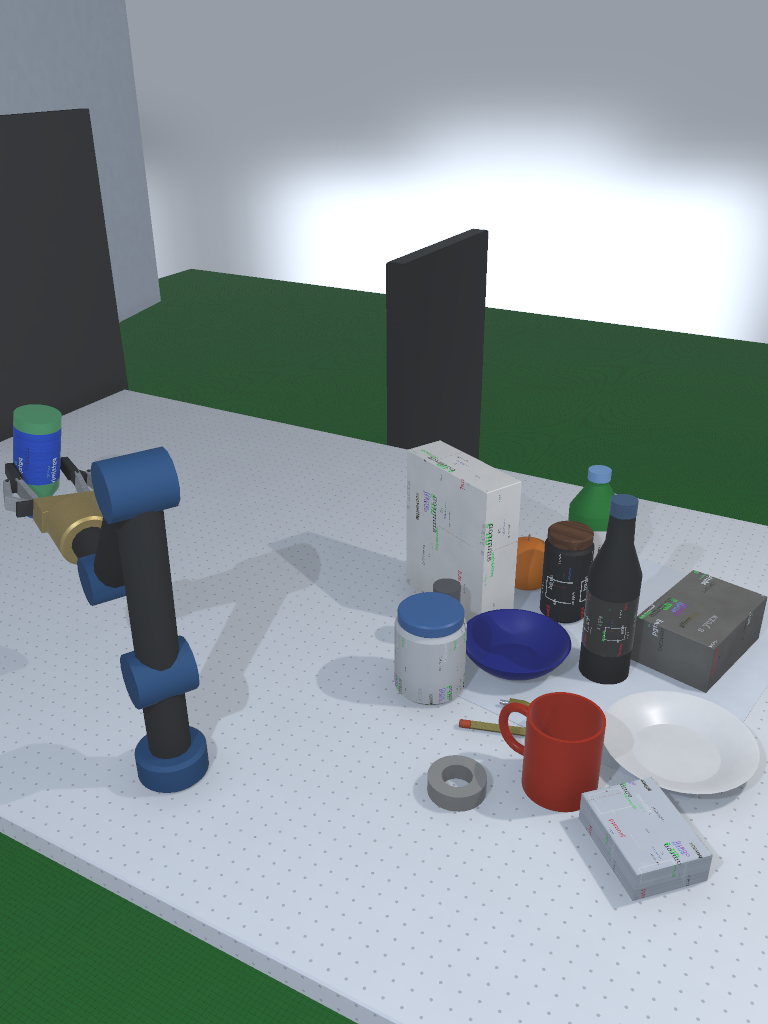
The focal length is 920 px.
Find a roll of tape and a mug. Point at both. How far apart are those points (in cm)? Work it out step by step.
Roll of tape: pixel (456, 794), depth ≈ 91.3 cm
Mug: pixel (554, 759), depth ≈ 89.0 cm
Offset across the image ≈ 10.2 cm
Depth offset = 91.3 − 89.0 = 2.3 cm
Total distance = √(offset across the image² + depth offset²) = √(10.2² + 2.3²) = 10.5 cm
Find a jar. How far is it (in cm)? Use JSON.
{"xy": [566, 571], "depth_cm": 116.9}
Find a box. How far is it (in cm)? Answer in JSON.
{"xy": [462, 526], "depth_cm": 115.3}
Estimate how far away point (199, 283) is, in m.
6.50
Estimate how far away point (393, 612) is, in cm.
123.9
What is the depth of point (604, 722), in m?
0.90
